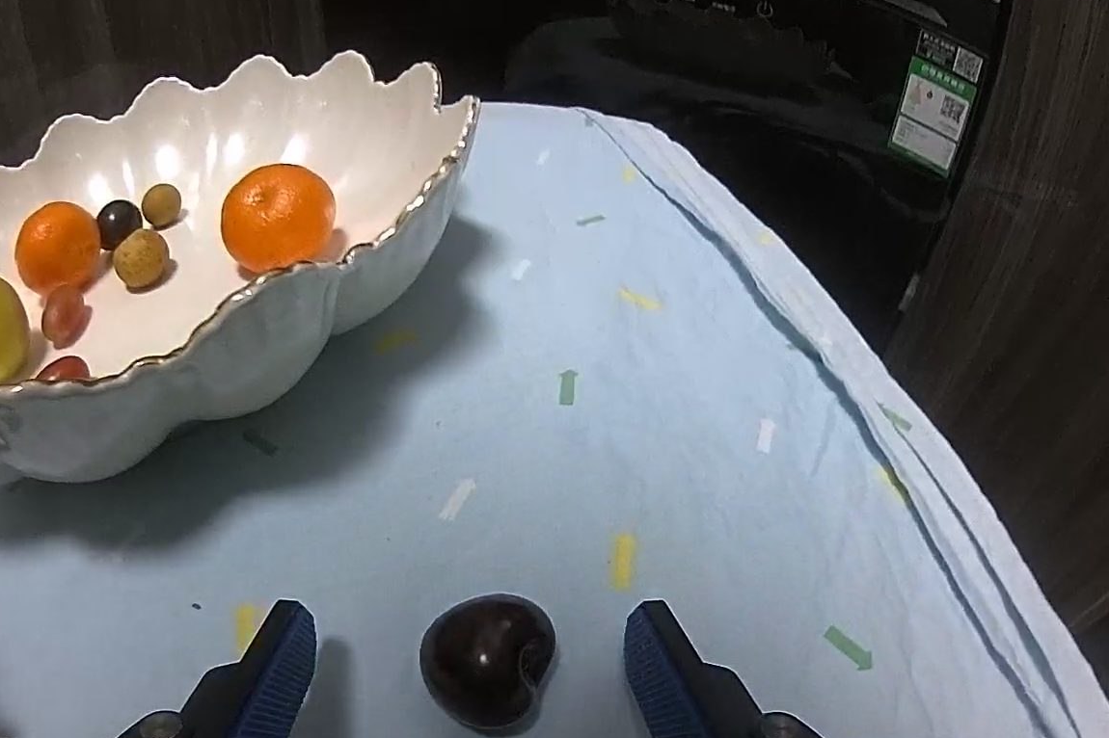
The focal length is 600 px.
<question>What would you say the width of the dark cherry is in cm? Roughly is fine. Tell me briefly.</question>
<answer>The span of the dark cherry from edge to edge is 3 centimeters.</answer>
